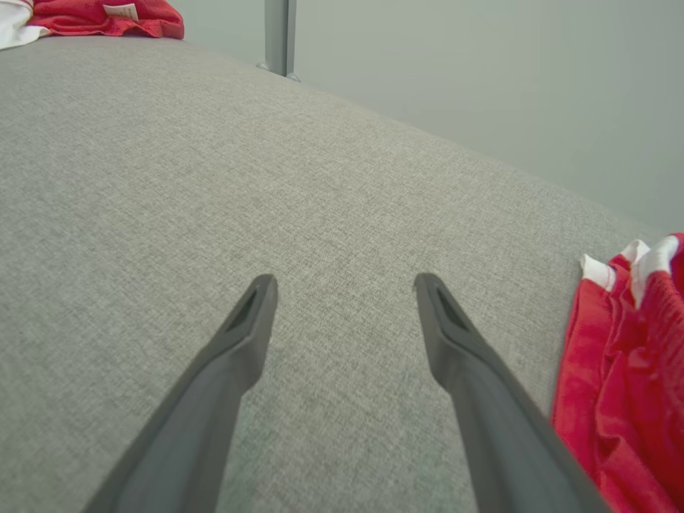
### Judging by depth only, is the point at (402, 386) nearer to the viewer than the point at (84, 214)?
Yep

### Depth reading at the point at (422, 405)? Write numbers in words.
Five inches

### The point at (653, 493) is less than 7.7 inches from camera, true?
Yep

### Please compare the point at (497, 301) and the point at (188, 70) and say which is nearer to the camera.
The point at (497, 301)

### How far is the point at (616, 181) from me, looking through this camera? Write numbers in words.
Nineteen inches

